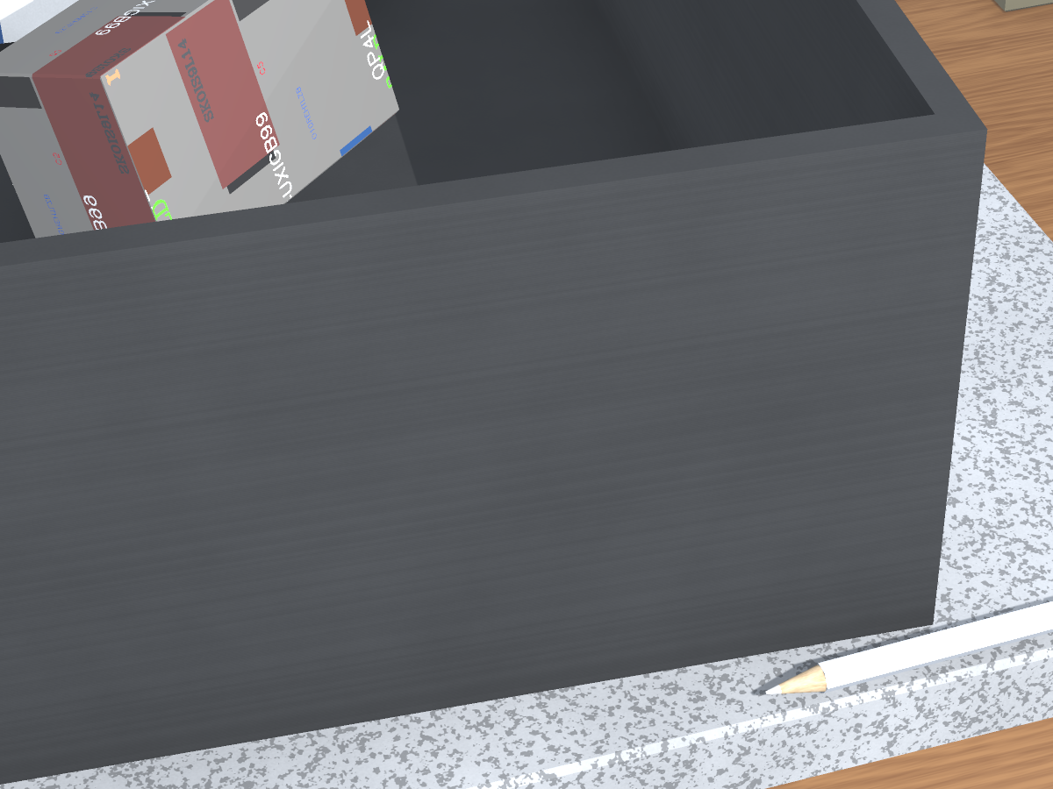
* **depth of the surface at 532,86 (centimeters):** 91
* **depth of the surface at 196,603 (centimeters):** 60
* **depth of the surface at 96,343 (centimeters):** 54
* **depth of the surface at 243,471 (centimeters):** 58
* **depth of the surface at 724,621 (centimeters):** 65
